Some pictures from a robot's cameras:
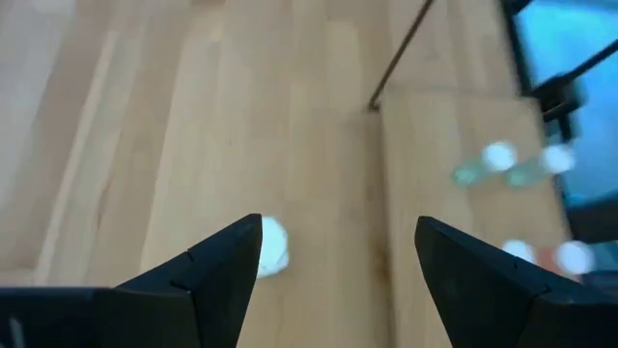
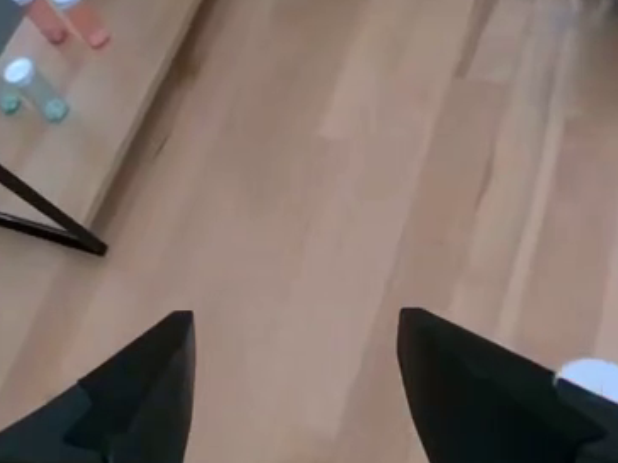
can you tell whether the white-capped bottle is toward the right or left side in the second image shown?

left

